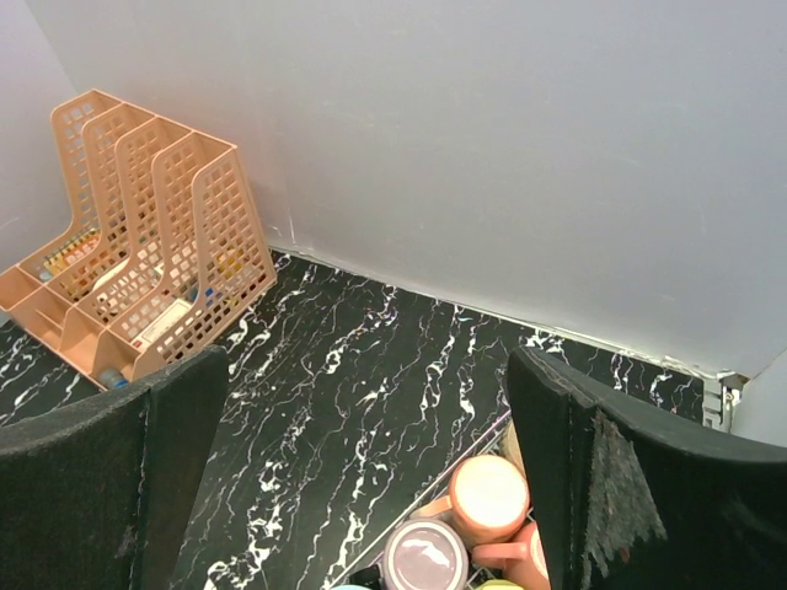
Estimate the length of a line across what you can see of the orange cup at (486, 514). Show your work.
True span: about 7.7 cm
Opposite edges: (451, 481), (509, 536)
Span in the image = sqrt((509 - 451)^2 + (536 - 481)^2) = 80 px
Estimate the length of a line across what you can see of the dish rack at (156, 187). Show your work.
True span: about 39.8 cm
Opposite edges: (90, 379), (191, 128)
Span in the image = sqrt((191 - 90)^2 + (379 - 128)^2) = 271 px
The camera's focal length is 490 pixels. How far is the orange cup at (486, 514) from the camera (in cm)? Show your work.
Distance = focal length * true span / span in the image = 490 * 7.7 / 80 = 47.2 cm
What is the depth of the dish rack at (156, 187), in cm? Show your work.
Distance = focal length * true span / span in the image = 490 * 39.8 / 271 = 72.0 cm
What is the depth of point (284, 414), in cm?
70.4
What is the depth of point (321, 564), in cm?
57.8
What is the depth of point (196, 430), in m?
0.122
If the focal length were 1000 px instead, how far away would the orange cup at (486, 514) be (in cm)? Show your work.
Distance = focal length * true span / span in the image = 1000 * 7.7 / 80 = 96.2 cm
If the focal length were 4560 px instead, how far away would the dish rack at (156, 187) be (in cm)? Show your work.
Distance = focal length * true span / span in the image = 4560 * 39.8 / 271 = 669.7 cm
